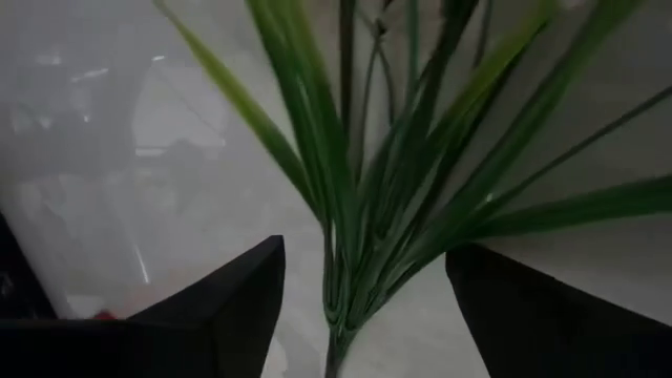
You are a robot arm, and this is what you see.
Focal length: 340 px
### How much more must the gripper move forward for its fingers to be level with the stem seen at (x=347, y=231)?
0.016 m forward.

